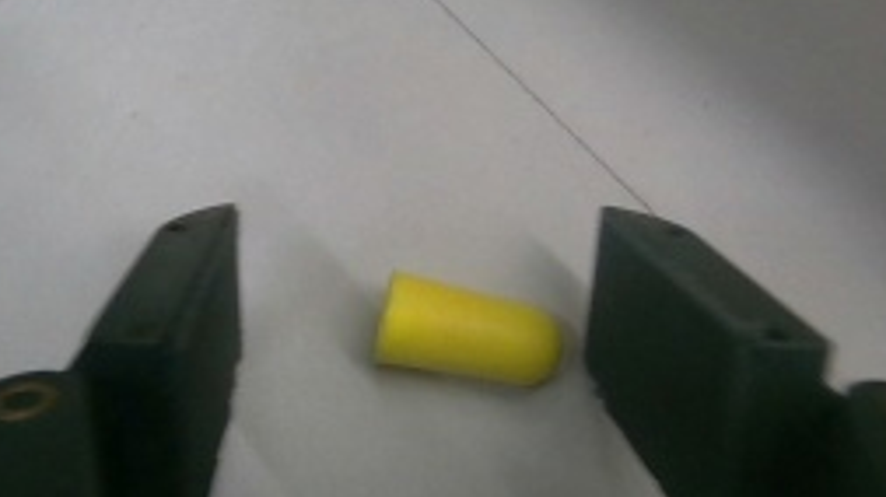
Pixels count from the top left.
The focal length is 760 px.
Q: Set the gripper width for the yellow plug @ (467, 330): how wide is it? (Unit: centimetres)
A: about 1.1 cm
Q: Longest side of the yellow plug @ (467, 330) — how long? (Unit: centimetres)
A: about 2.4 cm
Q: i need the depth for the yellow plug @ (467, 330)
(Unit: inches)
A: about 3.9 in
